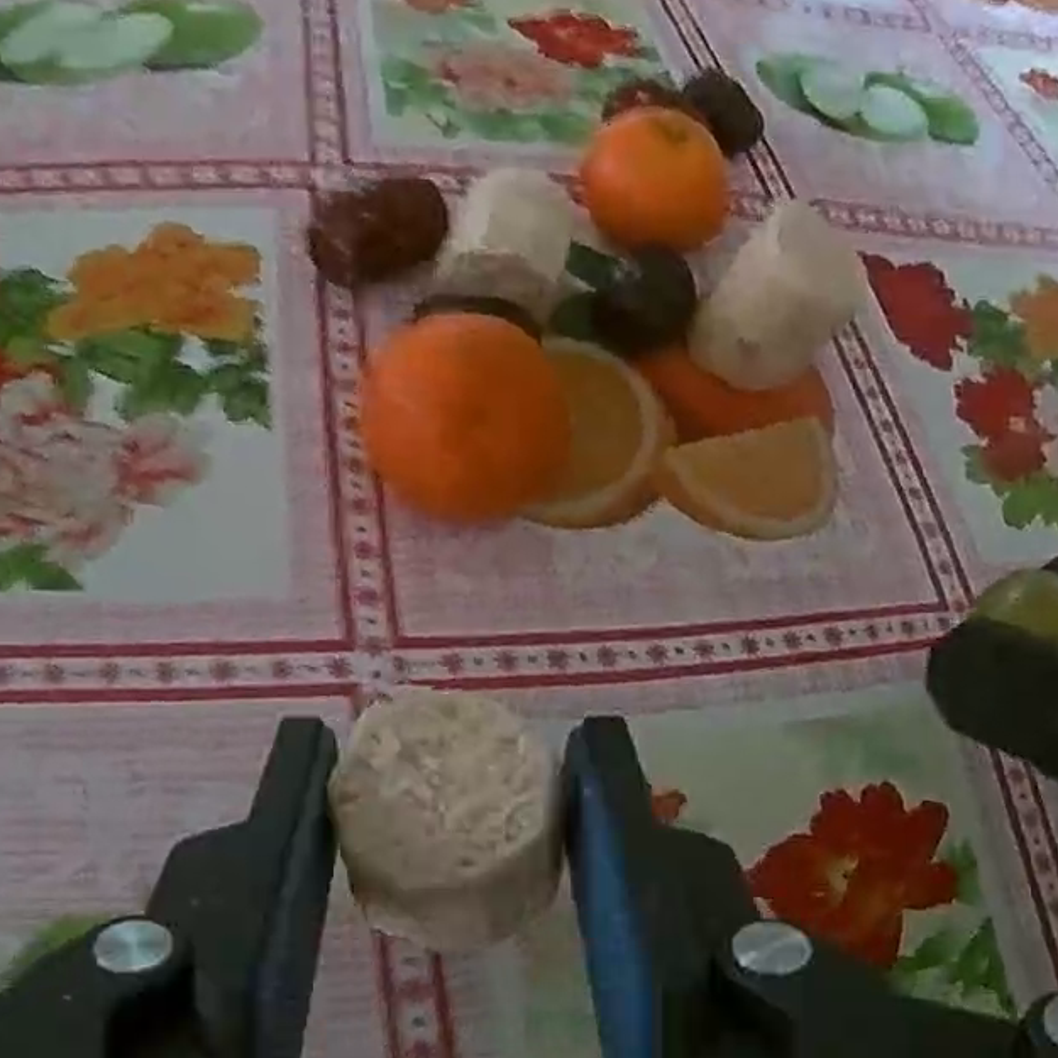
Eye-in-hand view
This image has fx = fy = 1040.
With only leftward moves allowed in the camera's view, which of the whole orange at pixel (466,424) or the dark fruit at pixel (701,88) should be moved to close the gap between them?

The dark fruit.

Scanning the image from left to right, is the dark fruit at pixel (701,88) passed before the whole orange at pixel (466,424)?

No.

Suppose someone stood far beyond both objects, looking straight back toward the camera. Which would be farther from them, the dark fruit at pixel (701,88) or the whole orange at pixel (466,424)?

The whole orange.

